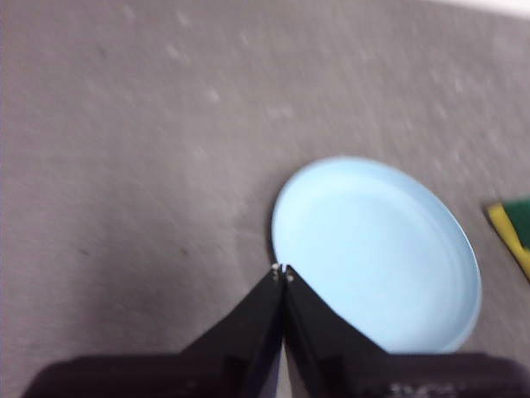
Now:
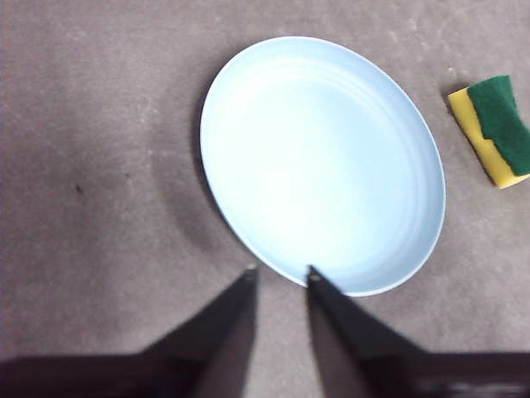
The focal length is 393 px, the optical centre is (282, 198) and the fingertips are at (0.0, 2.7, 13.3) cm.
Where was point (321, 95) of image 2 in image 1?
[371, 202]
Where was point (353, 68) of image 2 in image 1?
[400, 184]
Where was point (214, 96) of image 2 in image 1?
[284, 197]
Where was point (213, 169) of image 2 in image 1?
[280, 248]
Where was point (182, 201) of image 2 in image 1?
[254, 269]
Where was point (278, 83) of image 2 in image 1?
[335, 191]
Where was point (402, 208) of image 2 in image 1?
[439, 297]
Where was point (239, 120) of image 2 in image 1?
[302, 216]
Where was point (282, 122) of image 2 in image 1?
[337, 220]
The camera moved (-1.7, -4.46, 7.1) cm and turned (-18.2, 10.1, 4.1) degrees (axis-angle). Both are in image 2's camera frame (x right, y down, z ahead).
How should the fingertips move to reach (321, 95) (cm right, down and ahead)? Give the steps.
In image 1: (371, 202)
Lens distortion: small
Corrected for the turn = (371, 202) rotated by (18.2, -10.1, -4.1) degrees = (298, 70)
Disparity in y = 70 - 95 = -25 px
Pixels from centre = 70 - 198 = -128 px
Depth = (focal length · move down - pixels from centre · move ahead) / disparity = (393 · (-4.46) - (-128) · 7.1) / (-25) = (-1752.78 - (-908.8)) / (-25) = -843.98 / (-25) = 33.8 cm
Right of the camera = (x - centre x) · depth / focal length = (321 - 282) · 33.8 / 393 = 3.4 cm
Down from the camera = (y - centre y) · depth / focal length = (95 - 198) · 33.8 / 393 = -8.9 cm
Offset = (right, down, depth) - fingertips = (3.4, -8.9, 33.8) - (0.0, 2.7, 13.3) = (3.4, -11.6, 20.5) cm
Would the fingertips close on that exact spot? no
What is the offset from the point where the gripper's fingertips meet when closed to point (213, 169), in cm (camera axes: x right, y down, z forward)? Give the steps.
In image 1: (280, 248)
Lens distortion: small
Corrected for the turn = (280, 248) rotated by (18.2, -10.1, -4.1) degrees = (208, 124)
Disparity in y = 124 - 169 = -45 px
Pixels from centre = 124 - 198 = -74 px
Depth = (focal length · move down - pixels from centre · move ahead) / disparity = (393 · (-4.46) - (-74) · 7.1) / (-45) = (-1752.78 - (-525.4)) / (-45) = -1227.38 / (-45) = 27.3 cm
Right of the camera = (x - centre x) · depth / focal length = (213 - 282) · 27.3 / 393 = -4.8 cm
Down from the camera = (y - centre y) · depth / focal length = (169 - 198) · 27.3 / 393 = -2.0 cm
Offset = (right, down, depth) - fingertips = (-4.8, -2.0, 27.3) - (0.0, 2.7, 13.3) = (-4.8, -4.7, 14.0) cm
Would the fingertips close on that exact spot? no
